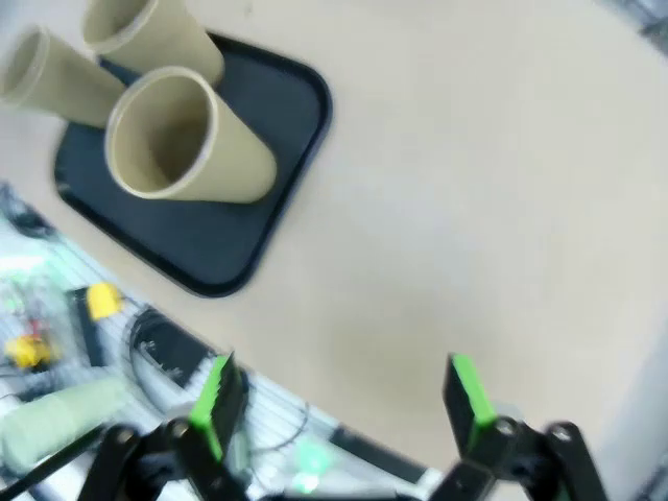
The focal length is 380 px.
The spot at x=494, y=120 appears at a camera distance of 334 mm.
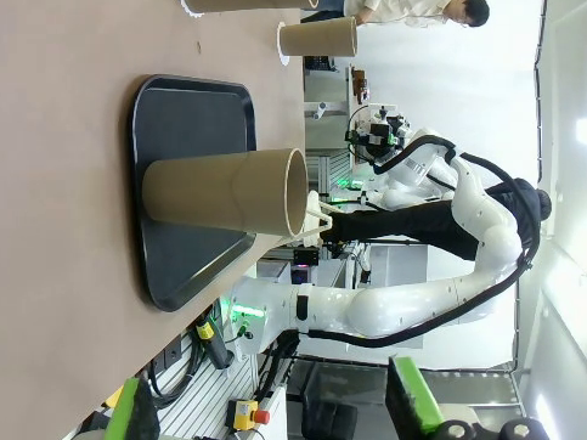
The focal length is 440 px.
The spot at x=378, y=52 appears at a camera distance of 3037 mm.
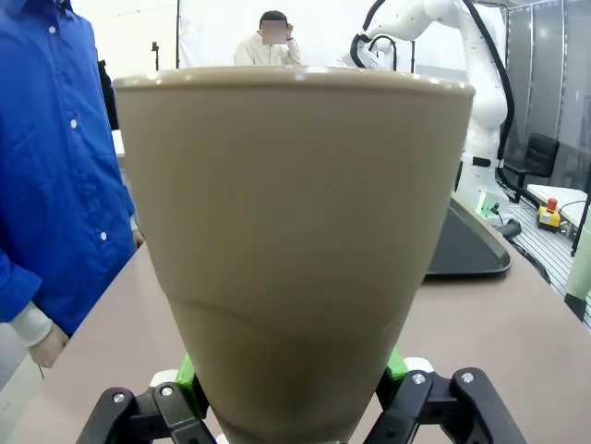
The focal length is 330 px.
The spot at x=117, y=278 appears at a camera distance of 387 mm.
